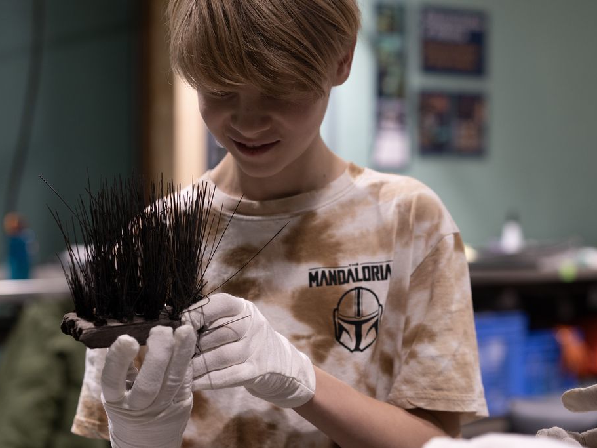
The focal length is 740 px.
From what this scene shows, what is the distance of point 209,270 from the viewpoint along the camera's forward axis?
102 centimetres

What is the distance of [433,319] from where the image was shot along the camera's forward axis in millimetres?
975

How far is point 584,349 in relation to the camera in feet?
10.4

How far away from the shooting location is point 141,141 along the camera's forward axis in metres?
3.43

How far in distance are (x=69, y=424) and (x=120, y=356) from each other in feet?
4.07

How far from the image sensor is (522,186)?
360 centimetres

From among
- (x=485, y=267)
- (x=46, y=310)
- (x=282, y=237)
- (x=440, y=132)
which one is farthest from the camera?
(x=440, y=132)

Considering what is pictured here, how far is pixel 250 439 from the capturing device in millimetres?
974

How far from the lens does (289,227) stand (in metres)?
1.02

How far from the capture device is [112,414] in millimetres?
792

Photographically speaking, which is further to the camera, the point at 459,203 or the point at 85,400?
the point at 459,203

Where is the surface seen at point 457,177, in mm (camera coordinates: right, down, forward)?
(744, -218, 3456)

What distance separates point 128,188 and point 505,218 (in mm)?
2970

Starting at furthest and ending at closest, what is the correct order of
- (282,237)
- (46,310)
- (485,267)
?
(485,267) > (46,310) > (282,237)

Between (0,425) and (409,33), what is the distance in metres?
2.39

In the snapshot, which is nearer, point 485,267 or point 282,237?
point 282,237

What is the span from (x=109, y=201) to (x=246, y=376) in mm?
263

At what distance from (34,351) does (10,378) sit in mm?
97

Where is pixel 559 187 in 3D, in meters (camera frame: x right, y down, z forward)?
(1.32, -0.18, 3.70)

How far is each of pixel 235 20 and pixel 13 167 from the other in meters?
2.66

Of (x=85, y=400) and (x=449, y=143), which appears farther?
(x=449, y=143)

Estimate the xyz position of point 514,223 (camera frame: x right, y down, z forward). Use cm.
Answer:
(102, 0, 348)

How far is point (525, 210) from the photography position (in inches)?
142
